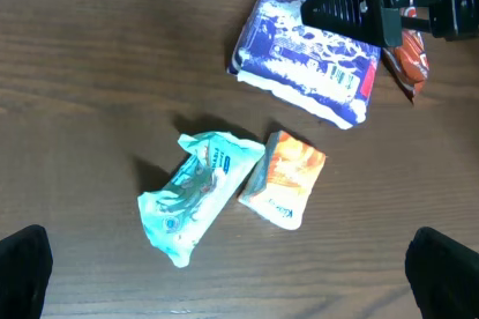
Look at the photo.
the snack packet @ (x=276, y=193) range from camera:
32 cm.
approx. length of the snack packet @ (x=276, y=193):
7 cm.
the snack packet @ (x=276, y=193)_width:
5 cm.
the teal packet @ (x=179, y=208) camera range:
30 cm.
